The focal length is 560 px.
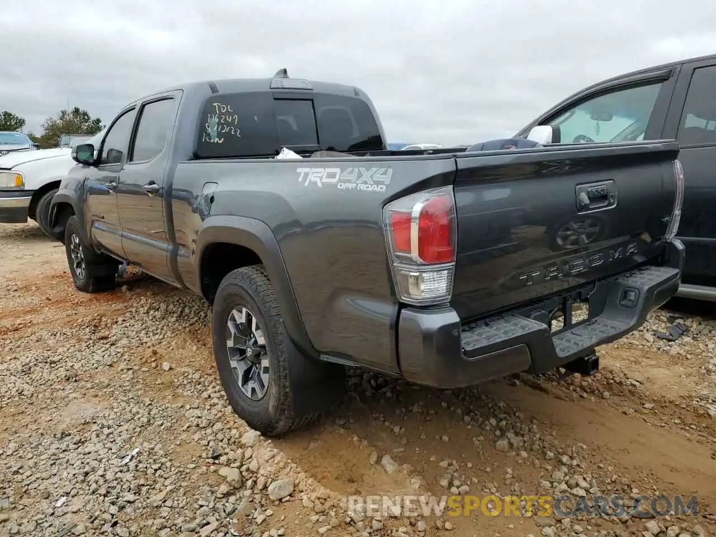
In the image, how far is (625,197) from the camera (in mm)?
2623

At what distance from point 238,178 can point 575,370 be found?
1.92 metres

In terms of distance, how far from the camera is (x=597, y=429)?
9.59 feet

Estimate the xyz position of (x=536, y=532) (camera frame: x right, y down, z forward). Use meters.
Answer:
(0.71, 1.04, 2.23)

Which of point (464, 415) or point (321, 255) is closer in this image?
point (321, 255)

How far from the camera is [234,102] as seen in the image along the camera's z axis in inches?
147

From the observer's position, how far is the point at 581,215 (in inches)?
95.6

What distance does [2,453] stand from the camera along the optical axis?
2.93 m

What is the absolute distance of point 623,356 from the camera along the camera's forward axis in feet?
12.6

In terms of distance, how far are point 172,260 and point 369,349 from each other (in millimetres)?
1992

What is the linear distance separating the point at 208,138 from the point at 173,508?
7.30ft

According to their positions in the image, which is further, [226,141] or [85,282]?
[85,282]

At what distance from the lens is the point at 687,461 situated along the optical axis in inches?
105

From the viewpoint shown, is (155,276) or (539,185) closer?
(539,185)

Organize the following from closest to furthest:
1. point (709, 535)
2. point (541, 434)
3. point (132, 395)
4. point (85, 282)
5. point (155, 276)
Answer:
point (709, 535) → point (541, 434) → point (132, 395) → point (155, 276) → point (85, 282)

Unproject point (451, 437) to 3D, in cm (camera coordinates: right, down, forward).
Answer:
(47, 84, 282)

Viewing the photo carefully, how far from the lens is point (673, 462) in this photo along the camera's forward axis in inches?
105

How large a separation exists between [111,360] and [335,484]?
226 cm

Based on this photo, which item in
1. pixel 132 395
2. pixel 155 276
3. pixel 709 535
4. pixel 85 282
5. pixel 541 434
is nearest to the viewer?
pixel 709 535

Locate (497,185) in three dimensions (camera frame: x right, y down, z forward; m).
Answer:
(0.53, -0.31, 2.14)

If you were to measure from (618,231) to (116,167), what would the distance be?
3.77 meters

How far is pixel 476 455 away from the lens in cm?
270

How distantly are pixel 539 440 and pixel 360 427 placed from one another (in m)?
0.90
